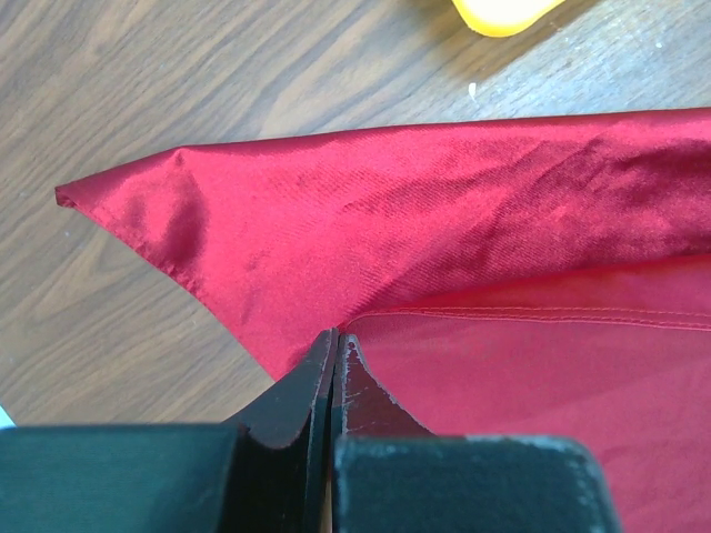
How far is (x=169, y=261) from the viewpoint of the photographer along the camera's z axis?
0.884 ft

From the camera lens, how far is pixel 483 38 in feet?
0.715

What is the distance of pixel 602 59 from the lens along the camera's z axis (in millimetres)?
211

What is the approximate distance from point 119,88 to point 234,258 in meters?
0.122

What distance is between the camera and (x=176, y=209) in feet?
0.856

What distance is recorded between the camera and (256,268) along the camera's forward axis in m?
0.262

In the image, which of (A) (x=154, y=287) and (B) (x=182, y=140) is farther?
(A) (x=154, y=287)

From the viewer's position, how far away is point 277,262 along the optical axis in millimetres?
259

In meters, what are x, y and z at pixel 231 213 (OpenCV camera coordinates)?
(-0.078, -0.033, 0.256)

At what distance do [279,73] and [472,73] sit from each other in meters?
0.104

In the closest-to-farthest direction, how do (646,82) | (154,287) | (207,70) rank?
(646,82) < (207,70) < (154,287)

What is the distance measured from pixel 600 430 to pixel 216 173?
26.9cm

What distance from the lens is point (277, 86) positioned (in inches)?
9.44

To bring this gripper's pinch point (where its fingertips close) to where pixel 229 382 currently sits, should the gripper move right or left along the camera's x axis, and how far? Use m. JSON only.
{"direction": "left", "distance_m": 0.079}

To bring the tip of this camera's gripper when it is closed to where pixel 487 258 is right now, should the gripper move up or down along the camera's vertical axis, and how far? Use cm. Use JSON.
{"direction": "up", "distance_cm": 3.1}

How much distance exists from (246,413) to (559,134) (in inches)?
8.28

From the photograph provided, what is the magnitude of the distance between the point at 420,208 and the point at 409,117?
0.049 m

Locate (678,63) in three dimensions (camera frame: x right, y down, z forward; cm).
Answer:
(15.2, -9.9, 20.6)

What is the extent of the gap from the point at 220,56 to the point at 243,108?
31 millimetres

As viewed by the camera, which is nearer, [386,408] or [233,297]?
[386,408]

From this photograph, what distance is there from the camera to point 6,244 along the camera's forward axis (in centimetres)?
29.0

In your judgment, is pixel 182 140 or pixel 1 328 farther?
pixel 1 328

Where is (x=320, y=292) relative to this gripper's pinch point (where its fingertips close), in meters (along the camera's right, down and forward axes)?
(-0.017, -0.011, 0.111)

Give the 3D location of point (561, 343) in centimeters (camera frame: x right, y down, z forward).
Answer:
(11.1, 4.1, 24.1)

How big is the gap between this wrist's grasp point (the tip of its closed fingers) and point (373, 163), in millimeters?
123

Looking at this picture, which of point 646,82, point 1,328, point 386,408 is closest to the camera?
point 386,408

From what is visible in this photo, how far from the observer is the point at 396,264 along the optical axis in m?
0.247
